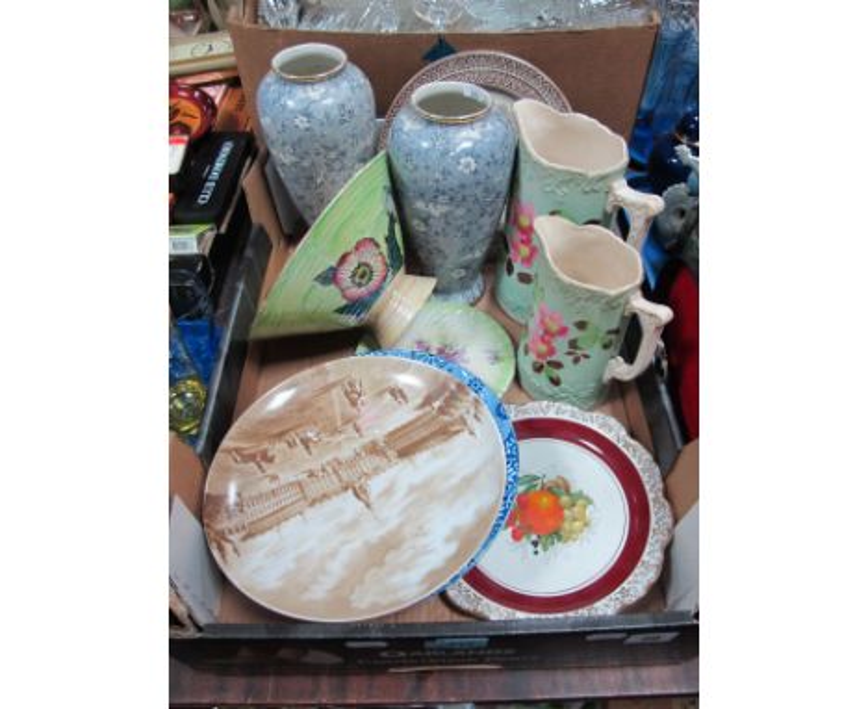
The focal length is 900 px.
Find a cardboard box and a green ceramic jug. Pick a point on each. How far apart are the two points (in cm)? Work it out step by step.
Cardboard box: pixel (431, 617), depth ≈ 82.0 cm
Green ceramic jug: pixel (564, 190), depth ≈ 88.9 cm
Difference across the image ≈ 42.1 cm
Depth difference = 88.9 - 82.0 = 6.9 cm
Distance = √(difference across the image² + depth difference²) = √(42.1² + 6.9²) = 42.7 cm
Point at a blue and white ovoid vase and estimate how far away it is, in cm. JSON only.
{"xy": [451, 180], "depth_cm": 88.0}
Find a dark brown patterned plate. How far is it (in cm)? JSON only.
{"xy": [486, 77], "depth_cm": 98.0}
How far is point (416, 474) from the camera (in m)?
0.863
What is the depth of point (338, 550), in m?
0.820
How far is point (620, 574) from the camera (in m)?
0.833
